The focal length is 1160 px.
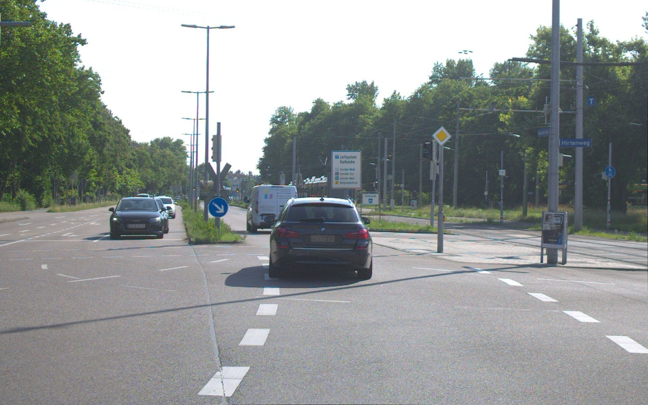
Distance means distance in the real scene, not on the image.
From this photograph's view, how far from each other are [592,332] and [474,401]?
5.31 metres

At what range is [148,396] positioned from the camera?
880 centimetres

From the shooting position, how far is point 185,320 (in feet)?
47.0

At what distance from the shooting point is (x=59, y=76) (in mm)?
72193

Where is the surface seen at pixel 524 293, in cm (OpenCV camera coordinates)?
(342, 159, 1953)

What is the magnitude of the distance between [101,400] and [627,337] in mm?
6925

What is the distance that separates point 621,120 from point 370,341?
215 ft

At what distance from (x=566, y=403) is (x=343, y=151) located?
65186 mm

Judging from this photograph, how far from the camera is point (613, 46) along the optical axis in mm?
75804

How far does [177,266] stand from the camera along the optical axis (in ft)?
79.4

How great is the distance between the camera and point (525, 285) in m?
20.9

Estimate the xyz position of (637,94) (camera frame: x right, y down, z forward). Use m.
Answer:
(20.30, -6.65, 74.40)

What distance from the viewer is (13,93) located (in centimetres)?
6937

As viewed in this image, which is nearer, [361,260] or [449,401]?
[449,401]

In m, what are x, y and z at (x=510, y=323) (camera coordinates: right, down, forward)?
(2.40, 1.58, 14.69)

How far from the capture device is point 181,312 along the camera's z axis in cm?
1520

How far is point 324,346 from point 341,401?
3186 mm

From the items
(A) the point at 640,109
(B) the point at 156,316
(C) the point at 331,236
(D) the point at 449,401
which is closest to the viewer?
(D) the point at 449,401

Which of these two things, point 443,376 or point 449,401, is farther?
point 443,376

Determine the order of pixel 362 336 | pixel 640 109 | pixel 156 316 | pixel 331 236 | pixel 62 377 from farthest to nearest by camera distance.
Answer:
pixel 640 109
pixel 331 236
pixel 156 316
pixel 362 336
pixel 62 377

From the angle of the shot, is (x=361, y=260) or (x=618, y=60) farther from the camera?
(x=618, y=60)

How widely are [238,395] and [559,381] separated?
2.85 m

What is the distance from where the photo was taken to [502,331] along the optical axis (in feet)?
44.8
